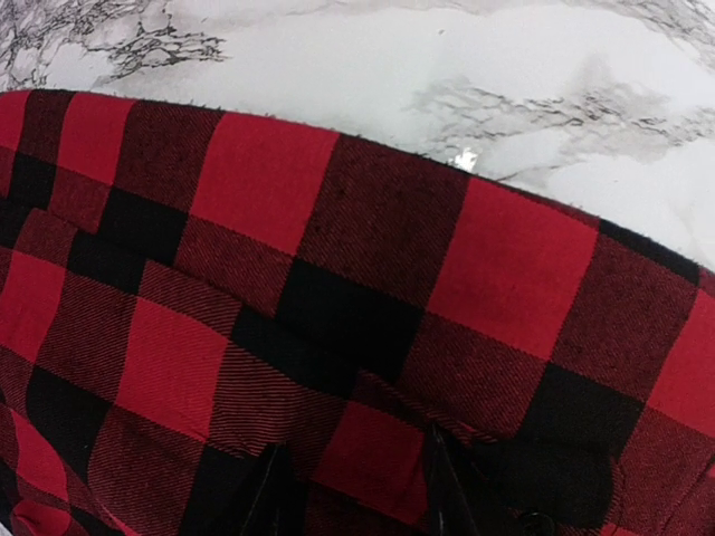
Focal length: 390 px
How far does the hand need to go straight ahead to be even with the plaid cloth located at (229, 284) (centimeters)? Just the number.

3.6

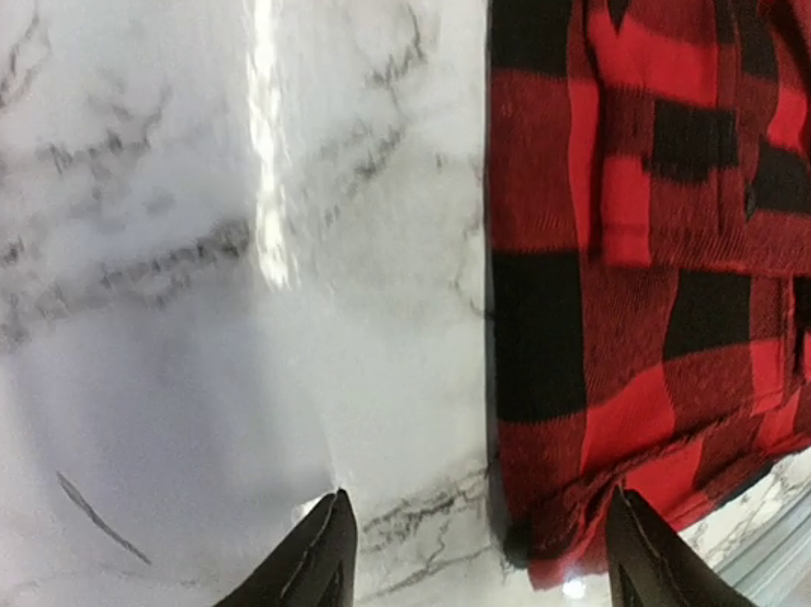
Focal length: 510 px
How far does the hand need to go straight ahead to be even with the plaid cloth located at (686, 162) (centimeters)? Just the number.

5.1

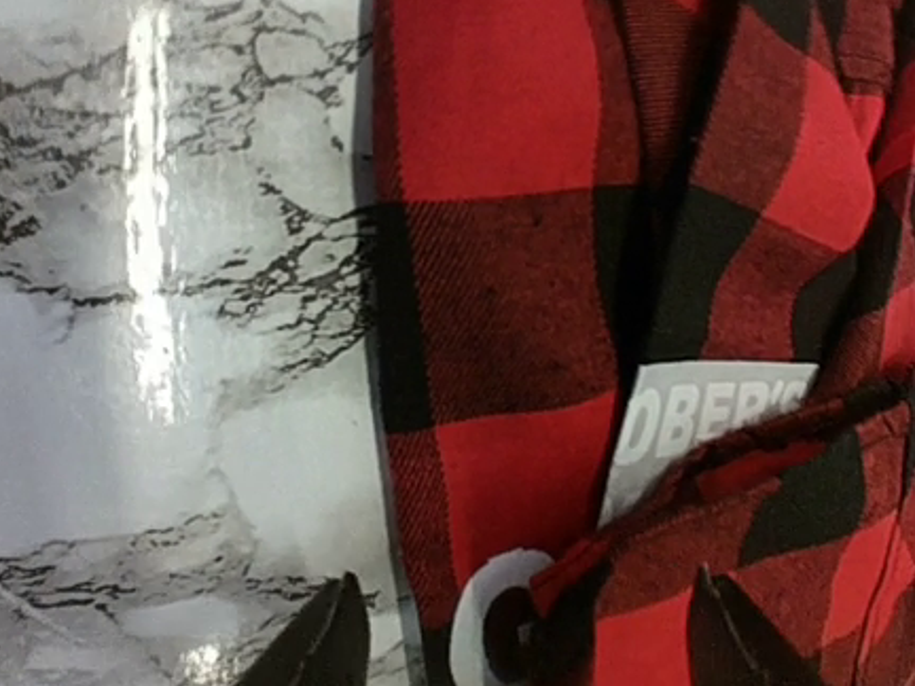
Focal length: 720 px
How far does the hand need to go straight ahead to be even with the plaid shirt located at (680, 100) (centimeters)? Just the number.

6.9

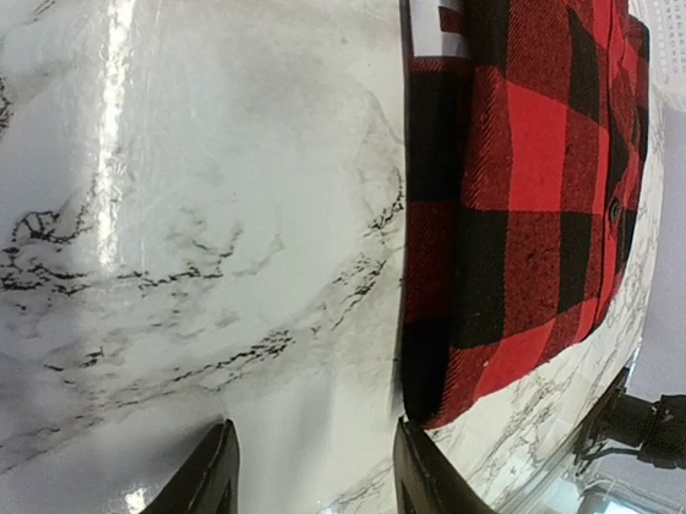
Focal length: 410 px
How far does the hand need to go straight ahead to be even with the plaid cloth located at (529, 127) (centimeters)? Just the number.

5.6

